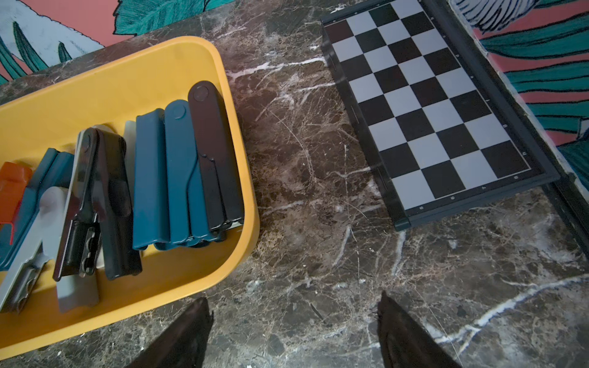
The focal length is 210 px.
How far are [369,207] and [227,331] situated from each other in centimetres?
18.8

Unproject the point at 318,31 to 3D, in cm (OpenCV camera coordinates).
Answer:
(4.0, -21.5, 30.2)

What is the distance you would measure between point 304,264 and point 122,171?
19.4cm

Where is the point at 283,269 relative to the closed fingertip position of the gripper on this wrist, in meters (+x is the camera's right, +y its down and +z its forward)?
(-0.009, 0.028, 0.121)

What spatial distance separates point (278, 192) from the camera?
0.790 feet

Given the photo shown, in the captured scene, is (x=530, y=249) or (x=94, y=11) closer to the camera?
(x=530, y=249)

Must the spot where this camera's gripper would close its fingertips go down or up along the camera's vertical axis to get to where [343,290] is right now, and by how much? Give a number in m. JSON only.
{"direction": "down", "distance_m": 0.043}

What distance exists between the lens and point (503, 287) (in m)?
0.19

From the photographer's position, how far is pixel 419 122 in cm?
20.2

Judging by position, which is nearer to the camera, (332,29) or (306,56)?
(332,29)

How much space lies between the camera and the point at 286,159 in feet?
0.83

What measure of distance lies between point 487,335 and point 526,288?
0.05 metres

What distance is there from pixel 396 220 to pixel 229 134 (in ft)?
0.59

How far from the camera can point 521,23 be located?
261 mm

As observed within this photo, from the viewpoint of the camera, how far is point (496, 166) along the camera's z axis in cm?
18.1

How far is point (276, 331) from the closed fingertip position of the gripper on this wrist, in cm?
13.3

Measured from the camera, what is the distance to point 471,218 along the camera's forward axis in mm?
206

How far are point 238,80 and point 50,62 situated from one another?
39.9cm

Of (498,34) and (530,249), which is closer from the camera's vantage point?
(530,249)

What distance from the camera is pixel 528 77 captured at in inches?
10.51

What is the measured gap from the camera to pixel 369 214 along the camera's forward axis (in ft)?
0.72

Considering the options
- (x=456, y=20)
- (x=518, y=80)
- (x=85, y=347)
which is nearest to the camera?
(x=85, y=347)

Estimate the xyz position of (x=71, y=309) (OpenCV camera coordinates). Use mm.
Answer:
(-221, 112, 206)

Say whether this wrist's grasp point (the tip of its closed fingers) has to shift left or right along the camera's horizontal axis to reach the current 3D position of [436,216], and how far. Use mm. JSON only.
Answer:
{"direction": "right", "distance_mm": 123}

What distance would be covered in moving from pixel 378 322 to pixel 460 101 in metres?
0.21

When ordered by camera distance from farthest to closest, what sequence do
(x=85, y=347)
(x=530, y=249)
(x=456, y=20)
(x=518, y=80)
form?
(x=456, y=20) > (x=518, y=80) > (x=85, y=347) > (x=530, y=249)

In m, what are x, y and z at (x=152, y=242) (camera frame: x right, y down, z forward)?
(-0.117, 0.042, 0.174)
